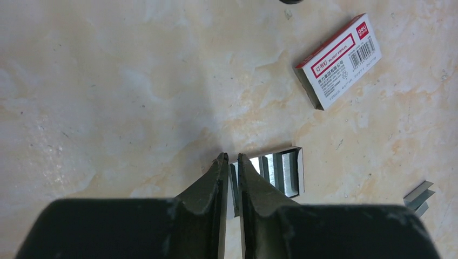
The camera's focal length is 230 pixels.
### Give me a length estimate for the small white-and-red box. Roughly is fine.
approx. 69 mm

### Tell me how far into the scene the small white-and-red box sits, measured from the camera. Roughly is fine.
approx. 172 mm

